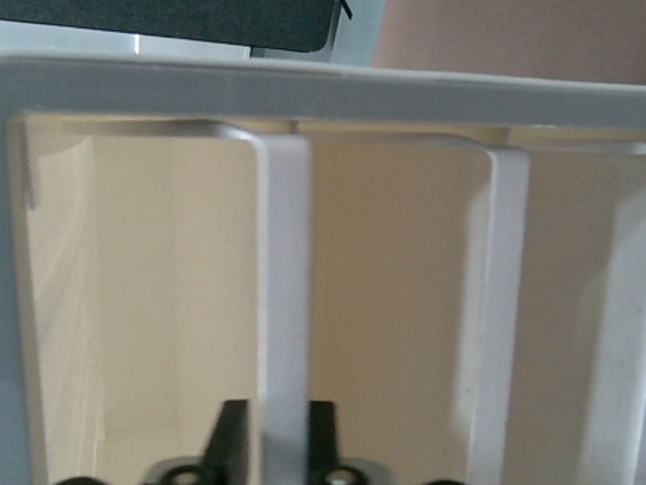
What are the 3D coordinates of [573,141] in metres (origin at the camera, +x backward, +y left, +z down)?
(-0.176, -0.075, -0.030)

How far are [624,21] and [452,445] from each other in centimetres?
26.0

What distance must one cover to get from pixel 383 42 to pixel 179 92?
0.514 m

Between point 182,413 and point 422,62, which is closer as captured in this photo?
point 182,413

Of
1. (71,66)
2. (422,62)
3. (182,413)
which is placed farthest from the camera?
(422,62)

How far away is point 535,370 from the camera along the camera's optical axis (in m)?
0.216

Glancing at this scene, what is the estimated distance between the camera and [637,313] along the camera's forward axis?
204mm

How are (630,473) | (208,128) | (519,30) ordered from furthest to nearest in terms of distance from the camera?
(519,30) → (630,473) → (208,128)

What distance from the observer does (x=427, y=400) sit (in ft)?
0.621

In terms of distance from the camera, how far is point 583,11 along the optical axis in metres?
0.347

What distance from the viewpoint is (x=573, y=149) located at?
0.592ft

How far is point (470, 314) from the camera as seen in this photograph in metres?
0.177

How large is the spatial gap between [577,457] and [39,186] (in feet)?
0.691

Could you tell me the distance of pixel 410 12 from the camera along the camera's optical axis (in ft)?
1.785

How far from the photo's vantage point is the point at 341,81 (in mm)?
135

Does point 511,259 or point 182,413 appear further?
point 182,413

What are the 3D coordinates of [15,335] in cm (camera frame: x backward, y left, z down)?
(-12.4, 6.6, 2.0)

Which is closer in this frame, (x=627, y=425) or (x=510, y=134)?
(x=510, y=134)

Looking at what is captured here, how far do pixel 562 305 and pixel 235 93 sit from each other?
0.483 feet

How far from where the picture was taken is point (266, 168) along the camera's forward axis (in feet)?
0.428

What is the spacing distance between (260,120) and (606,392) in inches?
6.58

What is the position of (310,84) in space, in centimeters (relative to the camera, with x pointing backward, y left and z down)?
(-13.3, 0.3, -3.6)

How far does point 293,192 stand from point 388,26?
505 millimetres
